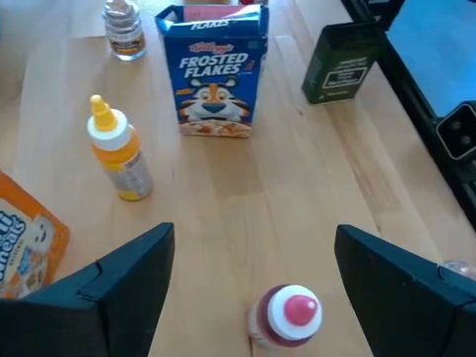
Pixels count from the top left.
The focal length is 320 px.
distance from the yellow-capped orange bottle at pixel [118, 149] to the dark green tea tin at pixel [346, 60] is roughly 9 inches
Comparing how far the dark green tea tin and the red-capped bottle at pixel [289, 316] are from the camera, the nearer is the red-capped bottle.
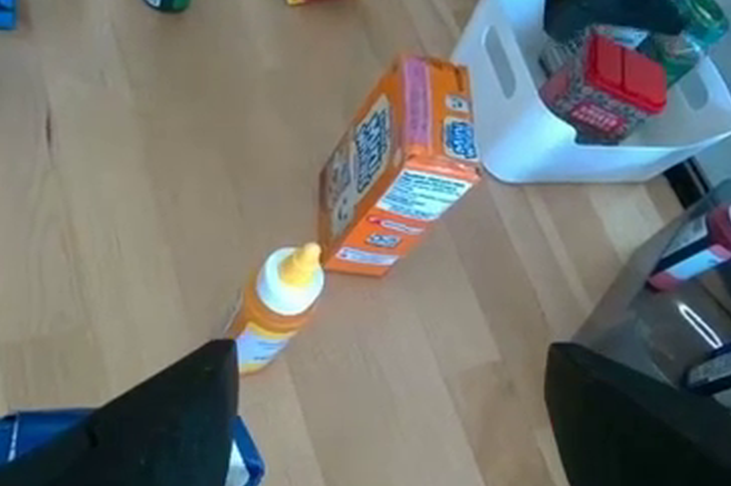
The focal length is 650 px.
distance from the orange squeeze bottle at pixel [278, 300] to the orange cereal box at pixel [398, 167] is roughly 3 inches
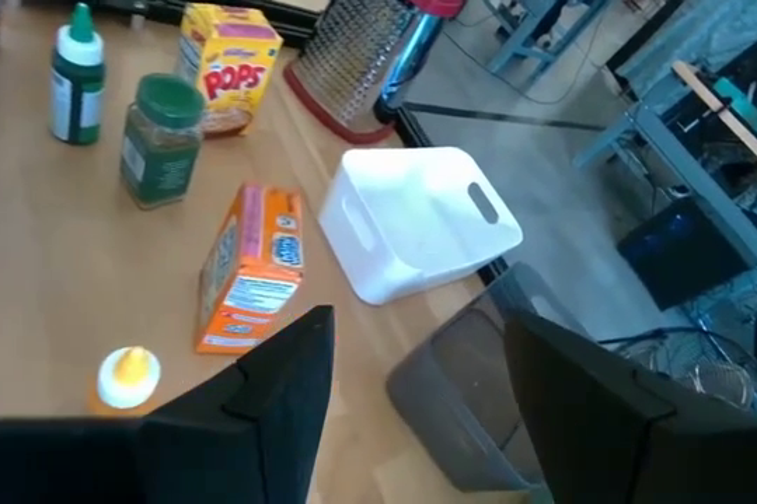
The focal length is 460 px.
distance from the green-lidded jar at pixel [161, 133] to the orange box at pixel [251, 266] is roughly 6 inches
